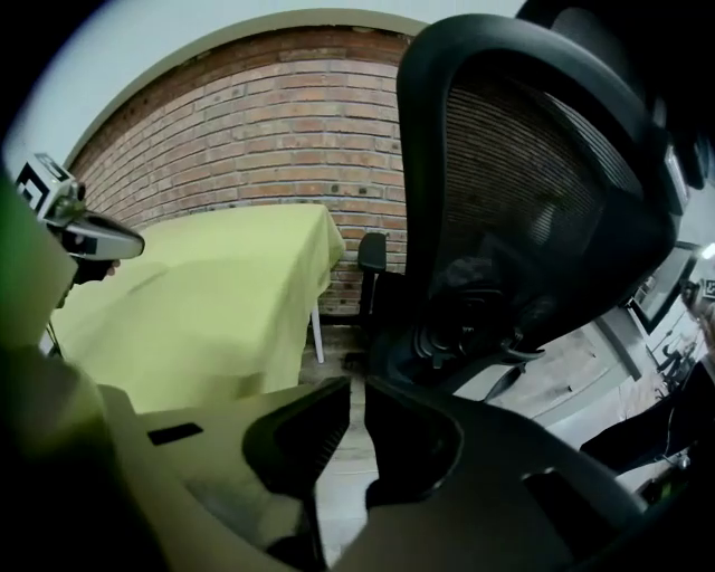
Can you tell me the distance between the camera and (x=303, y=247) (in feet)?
0.86

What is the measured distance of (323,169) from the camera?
54.0cm

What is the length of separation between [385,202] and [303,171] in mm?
345

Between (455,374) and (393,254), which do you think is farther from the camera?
(393,254)

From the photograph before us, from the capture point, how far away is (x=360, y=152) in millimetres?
512

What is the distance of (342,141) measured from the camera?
482 millimetres

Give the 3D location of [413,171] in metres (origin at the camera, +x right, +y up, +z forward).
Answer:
(0.050, 0.105, 0.125)

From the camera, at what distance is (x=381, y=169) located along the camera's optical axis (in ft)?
1.81

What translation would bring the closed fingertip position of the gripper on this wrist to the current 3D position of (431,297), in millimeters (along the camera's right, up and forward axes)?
(119, 45, 134)

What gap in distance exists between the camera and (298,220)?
36.4 centimetres

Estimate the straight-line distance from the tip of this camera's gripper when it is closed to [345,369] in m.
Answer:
0.94

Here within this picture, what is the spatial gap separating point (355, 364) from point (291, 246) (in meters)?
0.88

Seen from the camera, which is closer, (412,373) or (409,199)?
(409,199)

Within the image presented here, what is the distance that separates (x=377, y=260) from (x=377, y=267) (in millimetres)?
29

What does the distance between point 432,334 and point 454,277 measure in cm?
20.4

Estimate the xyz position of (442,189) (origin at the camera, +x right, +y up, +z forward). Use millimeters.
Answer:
(71, 85, 118)

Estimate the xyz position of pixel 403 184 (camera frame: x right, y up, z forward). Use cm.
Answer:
(18.6, 42.7, 59.3)

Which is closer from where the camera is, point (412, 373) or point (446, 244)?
point (446, 244)

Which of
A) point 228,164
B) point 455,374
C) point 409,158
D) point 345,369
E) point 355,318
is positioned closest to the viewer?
point 409,158

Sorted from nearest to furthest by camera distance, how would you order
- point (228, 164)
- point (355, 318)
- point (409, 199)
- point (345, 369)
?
point (409, 199)
point (228, 164)
point (345, 369)
point (355, 318)

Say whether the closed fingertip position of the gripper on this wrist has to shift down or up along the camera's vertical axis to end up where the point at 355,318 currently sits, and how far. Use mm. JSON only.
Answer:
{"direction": "down", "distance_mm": 117}

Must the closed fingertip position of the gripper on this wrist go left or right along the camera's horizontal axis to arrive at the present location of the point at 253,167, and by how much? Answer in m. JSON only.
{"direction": "left", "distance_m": 0.391}

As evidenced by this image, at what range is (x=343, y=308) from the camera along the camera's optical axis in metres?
1.00

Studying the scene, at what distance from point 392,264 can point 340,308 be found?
0.41 meters

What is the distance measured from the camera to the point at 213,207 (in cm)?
56.4

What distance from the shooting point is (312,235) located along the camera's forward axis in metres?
0.32
